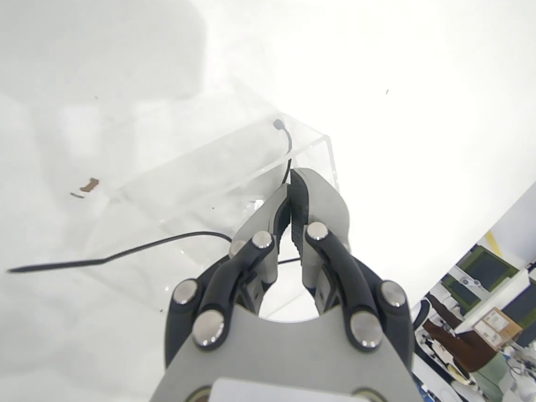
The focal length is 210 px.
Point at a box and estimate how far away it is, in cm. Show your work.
Position in the image: (498, 329)
Edge pixels: (485, 340), (508, 317)
Size in the image = √((508 − 485)² + (340 − 317)²) = 33 px
Real size ≈ 22.3 cm
Distance = focal length × real size / size in the image = 210 × 22.3 / 33 = 141.9 cm
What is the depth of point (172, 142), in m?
0.097
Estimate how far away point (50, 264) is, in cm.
10.0
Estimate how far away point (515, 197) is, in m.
0.339
